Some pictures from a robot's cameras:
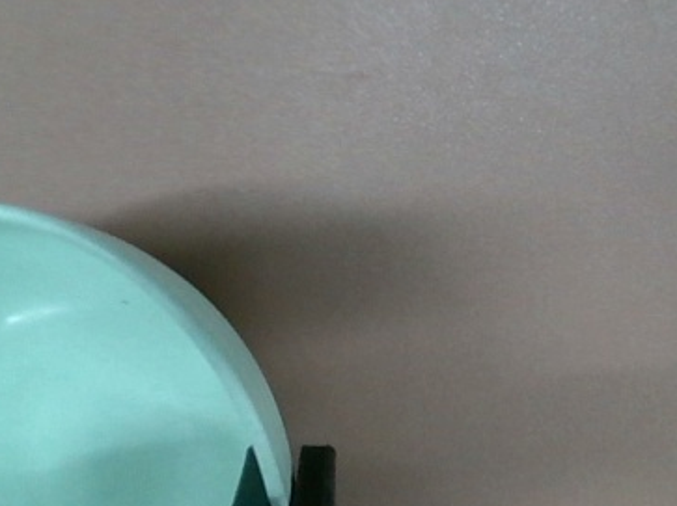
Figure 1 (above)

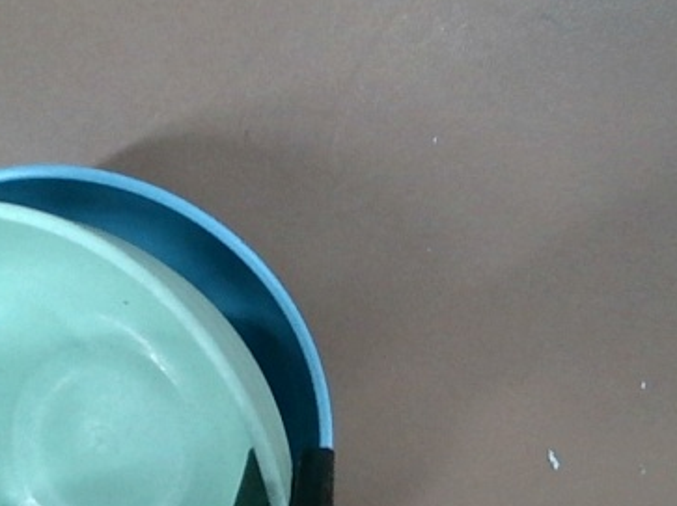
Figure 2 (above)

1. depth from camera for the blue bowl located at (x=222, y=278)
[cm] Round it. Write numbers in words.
twenty-one centimetres
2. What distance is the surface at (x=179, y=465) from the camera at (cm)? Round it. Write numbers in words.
twenty centimetres
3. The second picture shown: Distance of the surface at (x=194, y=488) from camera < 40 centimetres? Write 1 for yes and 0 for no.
1
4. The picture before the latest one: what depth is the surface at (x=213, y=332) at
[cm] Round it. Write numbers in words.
fifteen centimetres
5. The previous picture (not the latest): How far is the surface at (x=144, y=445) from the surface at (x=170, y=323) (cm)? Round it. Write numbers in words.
four centimetres
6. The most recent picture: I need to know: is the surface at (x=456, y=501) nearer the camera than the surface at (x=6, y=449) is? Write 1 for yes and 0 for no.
0
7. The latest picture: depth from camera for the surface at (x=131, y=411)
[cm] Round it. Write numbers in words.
twenty centimetres
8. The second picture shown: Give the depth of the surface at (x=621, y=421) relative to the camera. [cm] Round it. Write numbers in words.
twenty-four centimetres
